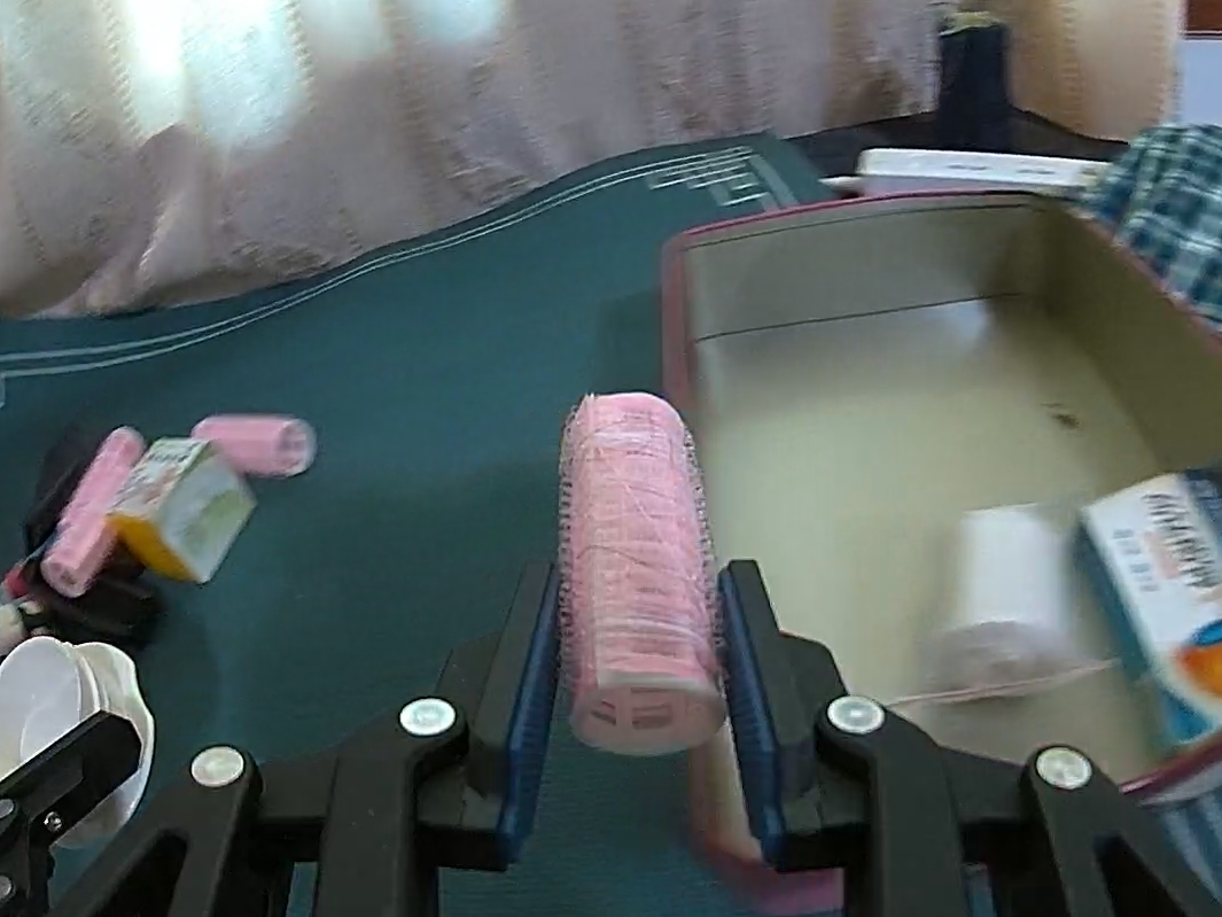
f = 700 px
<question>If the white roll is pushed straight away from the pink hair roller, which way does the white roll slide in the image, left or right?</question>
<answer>Right</answer>
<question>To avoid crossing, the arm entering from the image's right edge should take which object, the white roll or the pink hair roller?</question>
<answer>The white roll</answer>
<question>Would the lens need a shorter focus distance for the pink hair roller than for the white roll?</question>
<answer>Yes</answer>
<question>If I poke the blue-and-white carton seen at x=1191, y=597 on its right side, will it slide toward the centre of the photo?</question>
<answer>Yes</answer>
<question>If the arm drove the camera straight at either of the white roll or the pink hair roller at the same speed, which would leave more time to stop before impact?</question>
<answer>The white roll</answer>
